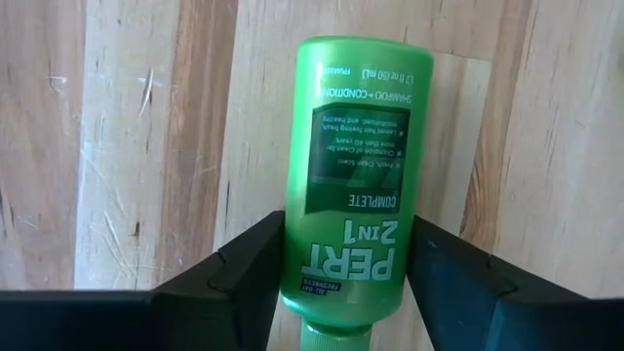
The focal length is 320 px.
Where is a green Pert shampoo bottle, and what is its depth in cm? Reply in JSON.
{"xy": [363, 84], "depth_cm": 7.4}
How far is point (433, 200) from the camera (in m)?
0.102
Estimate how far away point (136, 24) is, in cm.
8.2
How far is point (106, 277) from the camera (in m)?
0.094
